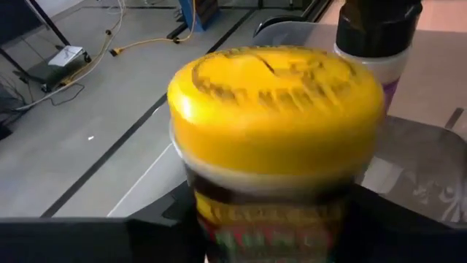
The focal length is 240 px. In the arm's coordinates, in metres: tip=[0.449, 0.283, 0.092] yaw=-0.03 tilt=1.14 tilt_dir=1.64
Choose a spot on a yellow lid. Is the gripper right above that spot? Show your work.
Yellow lid: at (276, 107)
Where the gripper would land: (257, 174)
Error right in the picture ≈ 0.012 m
Error up in the picture ≈ -0.021 m, ignoring height (the point only appears above the landing spot because of the viewpoint)
Picture right, in the arm's axes = (cos(yaw), sin(yaw)) = (cos(-0.03), sin(-0.03)) = (1.000, -0.030)
Picture up, in the arm's axes = (-sin(yaw), cos(yaw)) = (0.030, 1.000)
Move = error right × picture right + error up × picture up = 0.012 × (1.000, -0.030) + (-0.021) × (0.030, 1.000) = (0.011, -0.021) m
New position = tip + move = (0.449, 0.283) + (0.011, -0.021) = (0.460, 0.262) m
Distance to move = √(0.011² + (-0.021)²) = 0.024 m
Lined up (within 0.02 m)? 0.024 ≥ 0.02, so no
